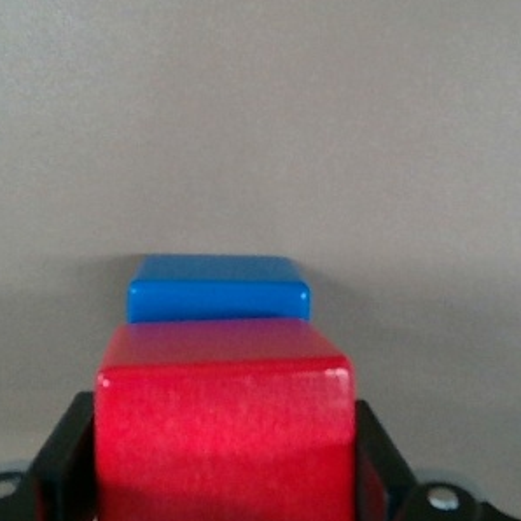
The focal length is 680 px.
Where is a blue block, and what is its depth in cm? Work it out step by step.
Pixel: (221, 285)
Opposite edges: (128, 289), (310, 289)
Size in pixels = 310 − 128 = 182 px
True size ≈ 4.9 cm
Distance from the camera = focal length × true size / size in pixels = 680 × 4.9 / 182 = 18.3 cm
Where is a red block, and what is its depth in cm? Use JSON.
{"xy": [222, 465], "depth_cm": 13.5}
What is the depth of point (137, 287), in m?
0.182
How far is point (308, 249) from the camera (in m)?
0.230
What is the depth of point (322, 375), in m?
0.136
